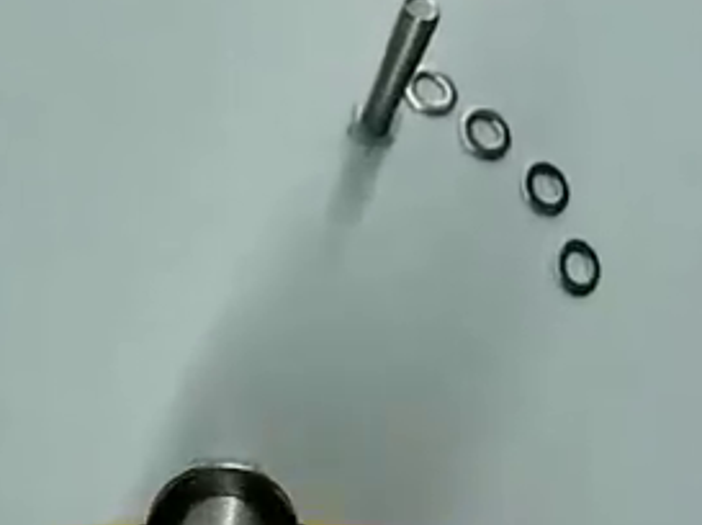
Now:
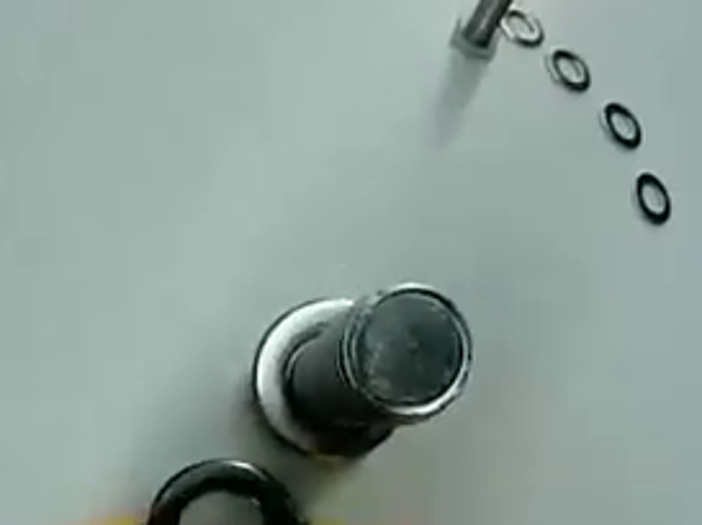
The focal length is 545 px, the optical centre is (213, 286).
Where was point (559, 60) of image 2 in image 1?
[474, 124]
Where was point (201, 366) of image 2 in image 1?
[121, 501]
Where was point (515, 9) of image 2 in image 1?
[421, 73]
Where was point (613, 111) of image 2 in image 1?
[536, 174]
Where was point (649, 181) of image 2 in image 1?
[575, 248]
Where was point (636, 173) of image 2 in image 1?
[561, 241]
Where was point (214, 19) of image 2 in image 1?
[101, 150]
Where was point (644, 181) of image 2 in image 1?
[569, 249]
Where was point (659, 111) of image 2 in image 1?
[596, 157]
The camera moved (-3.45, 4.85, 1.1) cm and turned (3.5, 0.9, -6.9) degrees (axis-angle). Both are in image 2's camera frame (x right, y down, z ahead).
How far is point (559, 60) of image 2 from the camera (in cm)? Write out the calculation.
In image 1: (474, 124)
Lens distortion: too large to triangulate
Depth by eye ≈ 15.7 cm
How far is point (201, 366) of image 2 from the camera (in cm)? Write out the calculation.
In image 1: (121, 501)
Lens distortion: too large to triangulate
Depth by eye ≈ 13.4 cm
